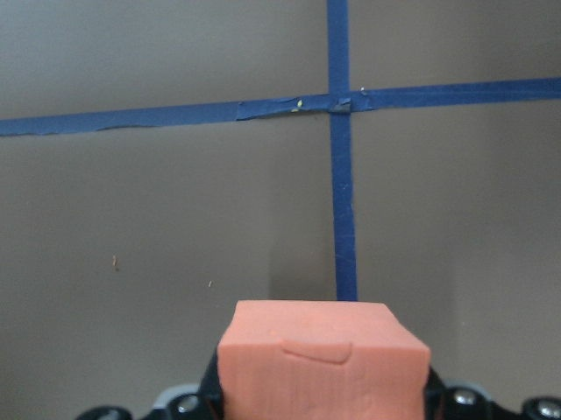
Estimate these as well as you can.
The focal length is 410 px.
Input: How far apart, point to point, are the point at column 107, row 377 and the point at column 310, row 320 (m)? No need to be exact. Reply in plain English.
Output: Just about 0.13 meters.
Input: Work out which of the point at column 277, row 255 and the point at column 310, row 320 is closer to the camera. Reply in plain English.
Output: The point at column 310, row 320 sits closer.
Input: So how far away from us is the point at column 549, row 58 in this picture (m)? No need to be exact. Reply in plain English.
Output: Its depth is about 0.18 meters.
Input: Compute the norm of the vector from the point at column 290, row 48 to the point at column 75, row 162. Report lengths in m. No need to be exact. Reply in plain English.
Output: Somewhere around 0.12 meters.
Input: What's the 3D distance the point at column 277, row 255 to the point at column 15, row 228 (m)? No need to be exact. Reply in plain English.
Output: It comes to 0.14 meters.
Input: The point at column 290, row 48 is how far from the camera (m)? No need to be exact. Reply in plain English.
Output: 0.20 meters.
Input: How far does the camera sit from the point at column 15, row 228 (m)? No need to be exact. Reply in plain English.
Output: Looks like 0.21 meters.
